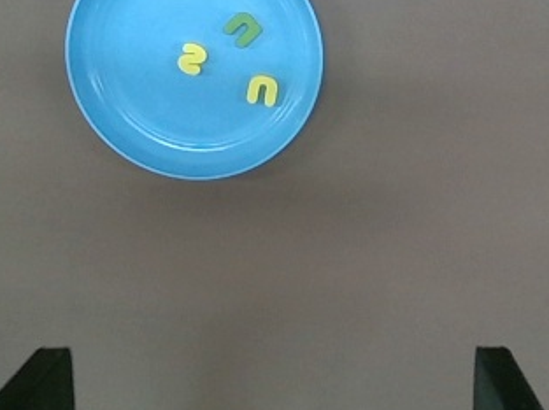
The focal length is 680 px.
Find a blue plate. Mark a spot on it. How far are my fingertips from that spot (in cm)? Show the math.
Where the fingertips would meet: at (276, 360), depth ≈ 16.4 cm
Blue plate: at (195, 34), depth ≈ 54.3 cm
Forward = object depth − fingertip depth = 54.3 − 16.4 = 37.9 cm
Right of the fingertips ≈ -8.8 cm
Down from the fingertips ≈ -11.8 cm
Total distance = √(forward² + right² + down²) = √(37.9² + (-8.8)² + (-11.8)²) = 40.7 cm
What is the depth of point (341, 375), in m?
0.635
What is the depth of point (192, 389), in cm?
63.1
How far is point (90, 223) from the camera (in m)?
0.584
